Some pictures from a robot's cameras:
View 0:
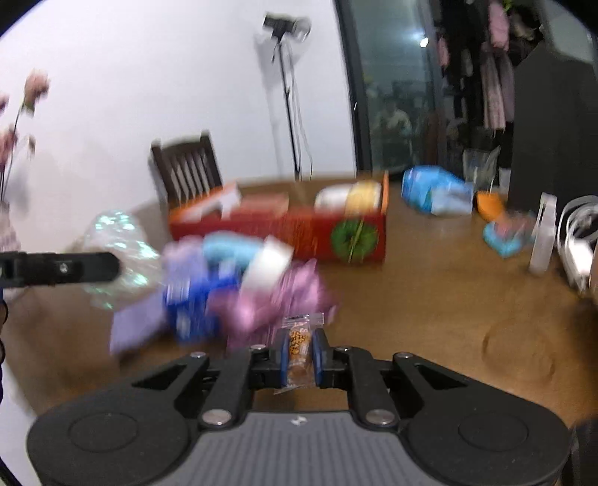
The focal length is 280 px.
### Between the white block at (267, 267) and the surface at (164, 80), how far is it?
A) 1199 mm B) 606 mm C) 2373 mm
A

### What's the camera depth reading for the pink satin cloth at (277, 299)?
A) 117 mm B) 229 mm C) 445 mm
B

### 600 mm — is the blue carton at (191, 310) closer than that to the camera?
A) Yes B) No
A

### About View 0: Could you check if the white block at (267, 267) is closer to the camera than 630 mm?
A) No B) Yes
B

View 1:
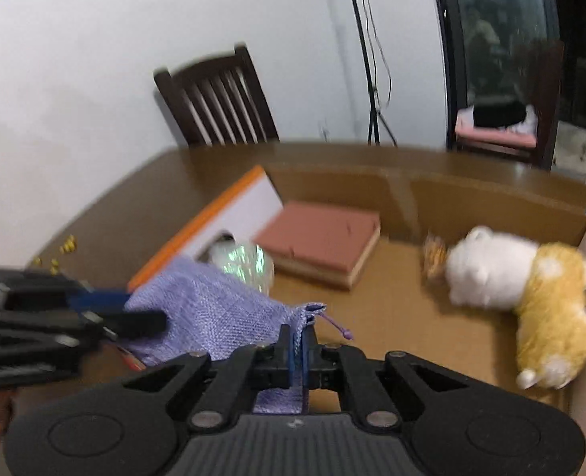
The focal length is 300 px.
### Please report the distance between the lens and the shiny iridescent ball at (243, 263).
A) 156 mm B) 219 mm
B

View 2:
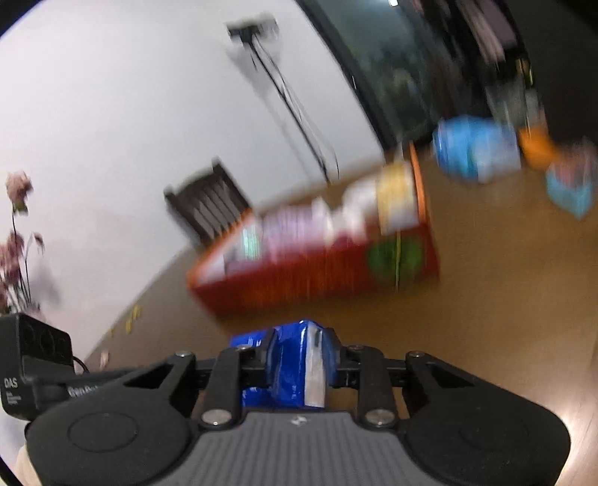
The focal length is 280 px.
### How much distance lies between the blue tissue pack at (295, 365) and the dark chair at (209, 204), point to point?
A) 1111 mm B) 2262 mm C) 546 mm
A

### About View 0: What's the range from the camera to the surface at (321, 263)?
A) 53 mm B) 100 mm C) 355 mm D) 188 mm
C

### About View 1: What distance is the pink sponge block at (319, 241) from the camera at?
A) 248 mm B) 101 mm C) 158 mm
A

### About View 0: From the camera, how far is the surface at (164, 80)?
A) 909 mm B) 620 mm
A

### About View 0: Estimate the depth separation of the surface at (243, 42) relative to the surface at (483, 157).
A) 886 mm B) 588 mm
A

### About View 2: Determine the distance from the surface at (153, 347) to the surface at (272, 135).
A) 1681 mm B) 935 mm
A

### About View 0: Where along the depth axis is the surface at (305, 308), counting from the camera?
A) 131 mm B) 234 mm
B

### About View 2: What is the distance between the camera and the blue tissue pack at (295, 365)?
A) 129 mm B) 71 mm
A

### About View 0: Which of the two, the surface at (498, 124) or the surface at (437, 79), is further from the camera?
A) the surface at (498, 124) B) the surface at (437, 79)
A

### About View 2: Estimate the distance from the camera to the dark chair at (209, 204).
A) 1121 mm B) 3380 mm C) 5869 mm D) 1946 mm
A

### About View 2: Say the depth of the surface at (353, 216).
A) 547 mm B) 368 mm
B

